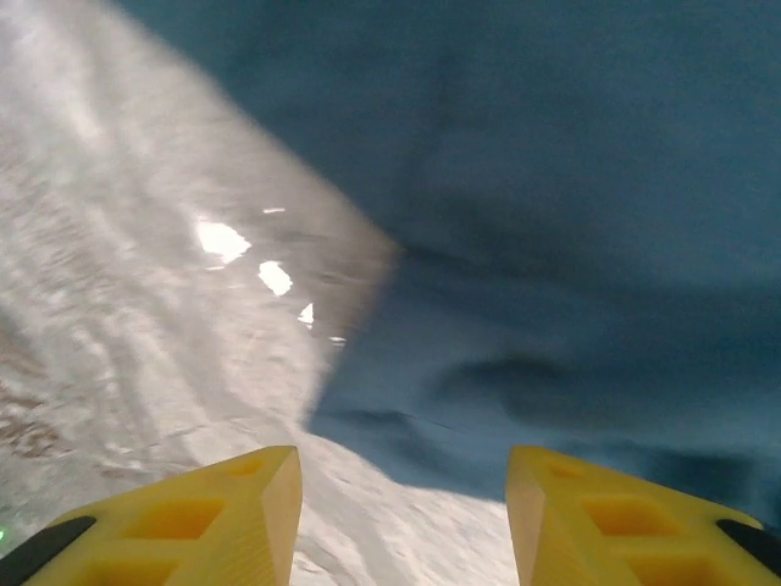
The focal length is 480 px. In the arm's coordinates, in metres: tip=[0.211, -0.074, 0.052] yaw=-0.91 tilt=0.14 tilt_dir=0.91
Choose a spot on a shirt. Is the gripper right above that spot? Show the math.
Shirt: at (574, 244)
Spot straight below the gripper: (408, 381)
Offset right in the picture ≈ 0.039 m
Offset up in the picture ≈ 0.038 m
Picture right, in the arm's axes = (cos(yaw), sin(yaw)) = (cos(-0.91), sin(-0.91)) = (0.614, -0.790)
Picture up, in the arm's axes = (-sin(yaw), cos(yaw)) = (0.790, 0.614)
Move = offset right × picture right + offset up × picture up = 0.039 × (0.614, -0.790) + 0.038 × (0.790, 0.614) = (0.054, -0.007) m
New position = tip + move = (0.211, -0.074) + (0.054, -0.007) = (0.265, -0.081) m
Length of the move = √(0.054² + (-0.007)²) = 0.054 m
Lined up (within 0.02 m)? 0.054 ≥ 0.02, so no
